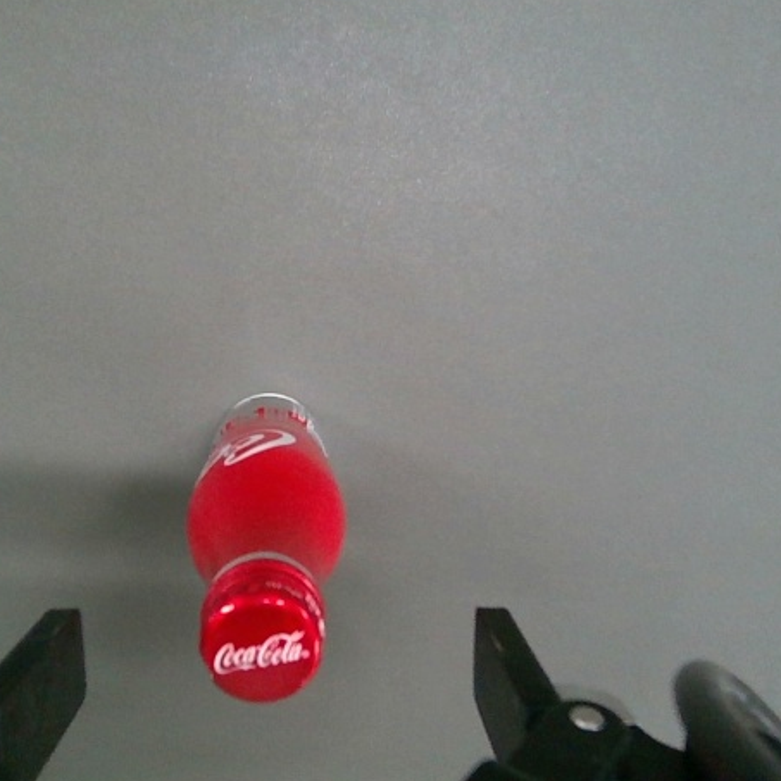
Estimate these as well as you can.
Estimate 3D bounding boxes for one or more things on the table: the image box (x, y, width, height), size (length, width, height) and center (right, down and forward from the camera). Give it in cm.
red Coca-Cola bottle: [188, 395, 157, 307], [4.2, 3.4, 18.8], [-4.2, 2.9, 21.9] cm

